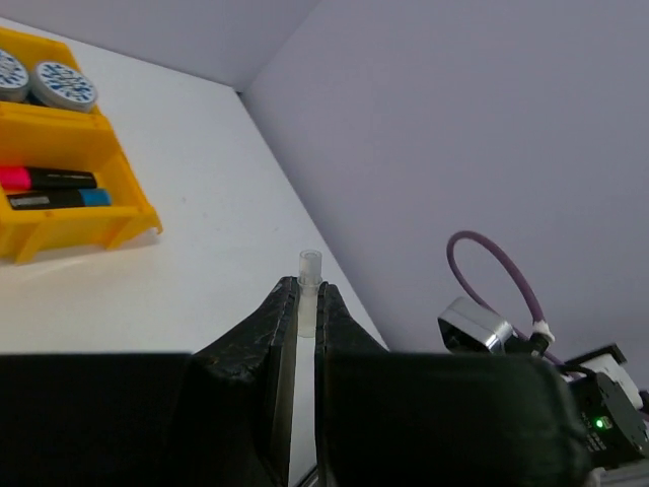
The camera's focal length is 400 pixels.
**Question:** quick q: the point at (399, 206) under 0.49 metres from the cam? (yes/no)
**Answer:** no

**Question:** Which is further off, the point at (235, 253) or the point at (166, 408)?
**Answer:** That would be the point at (235, 253).

**Question:** From where the camera is, is the point at (358, 265) the more distant one compared to the point at (581, 79)? (yes/no)
**Answer:** yes

**Question:** In three-dimensional space, how far apart are the point at (166, 408) and the point at (333, 54)?
**Answer:** Roughly 0.857 metres.

**Question:** How much distance lies between the point at (581, 79) and the point at (399, 206), point to point?
**Answer:** 0.342 metres or so.

**Question:** How far do you reckon the point at (358, 265) is from the point at (235, 253)?
**Answer:** Close to 0.299 metres.

**Question:** How far does the camera sit from the point at (333, 54)?
**Answer:** It's about 0.790 metres away.

**Question:** Tell me the distance between the camera and the point at (286, 172).
**Answer:** It's about 0.880 metres away.

